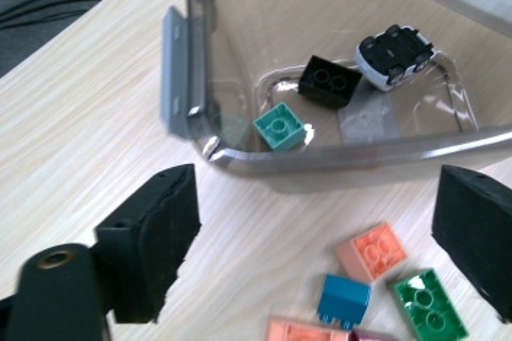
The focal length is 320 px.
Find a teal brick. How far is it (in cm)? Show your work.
Location: (279, 125)
Edges: (266, 139), (297, 118)
Size in pixels = sqrt((297 - 266)^2 + (139 - 118)^2) = 37 px
True size: about 3.2 cm
Distance = focal length * true size / size in pixels = 320 * 3.2 / 37 = 27.7 cm
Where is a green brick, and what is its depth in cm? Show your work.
Location: (419, 290)
Edges: (411, 319), (448, 299)
Size in pixels = sqrt((448 - 411)^2 + (319 - 299)^2) = 42 px
True size: about 3.0 cm
Distance = focal length * true size / size in pixels = 320 * 3.0 / 42 = 22.9 cm
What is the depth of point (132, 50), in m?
0.329
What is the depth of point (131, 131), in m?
0.299
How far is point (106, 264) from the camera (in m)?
0.066
